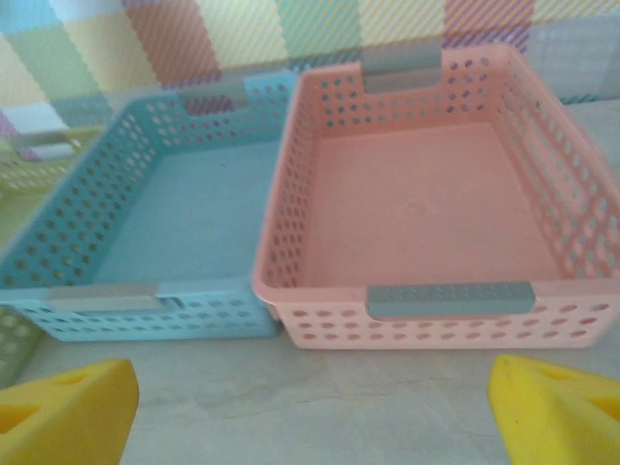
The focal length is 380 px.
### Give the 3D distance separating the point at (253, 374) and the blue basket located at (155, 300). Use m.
0.089

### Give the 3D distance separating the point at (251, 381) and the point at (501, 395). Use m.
0.208

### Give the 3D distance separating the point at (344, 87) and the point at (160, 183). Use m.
0.241

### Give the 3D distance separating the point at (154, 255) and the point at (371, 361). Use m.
0.233

